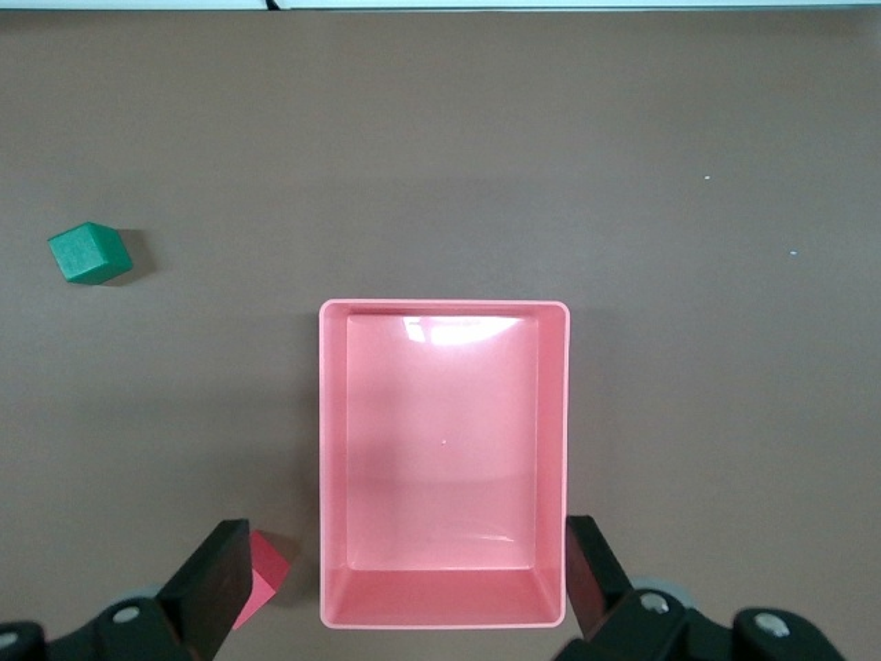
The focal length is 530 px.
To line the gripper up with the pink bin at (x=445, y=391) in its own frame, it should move 0.02 metres right and 0.06 metres down.
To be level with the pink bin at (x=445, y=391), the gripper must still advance 0.44 metres.
